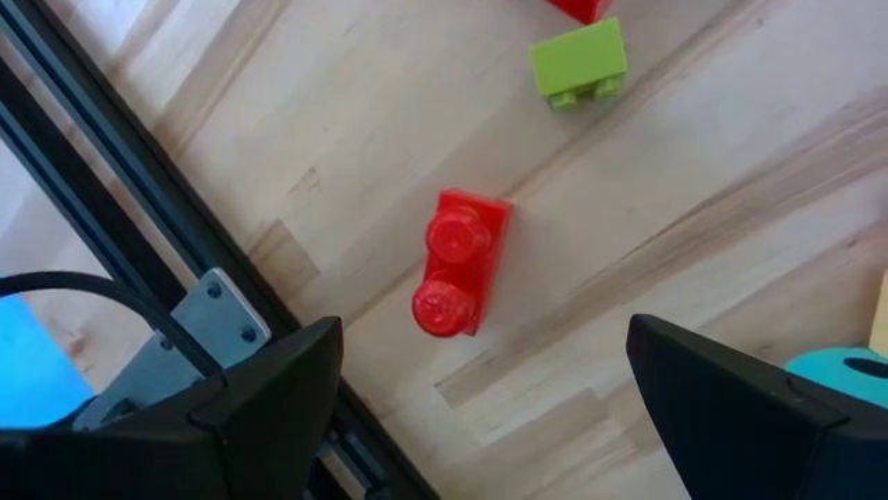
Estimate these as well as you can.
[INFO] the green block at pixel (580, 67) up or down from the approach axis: Up.
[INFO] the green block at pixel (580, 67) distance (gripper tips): 4.2 inches.
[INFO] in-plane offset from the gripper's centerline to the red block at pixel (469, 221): Left by 0.1 inches, then up by 0.2 inches.
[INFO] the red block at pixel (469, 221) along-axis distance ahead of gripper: 3.1 inches.
